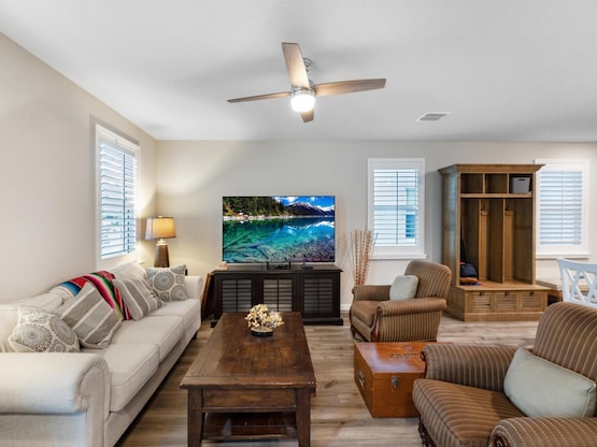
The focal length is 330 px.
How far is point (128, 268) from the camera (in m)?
3.51
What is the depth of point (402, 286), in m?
3.56
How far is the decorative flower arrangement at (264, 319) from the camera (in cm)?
261.1
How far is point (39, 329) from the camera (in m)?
1.85
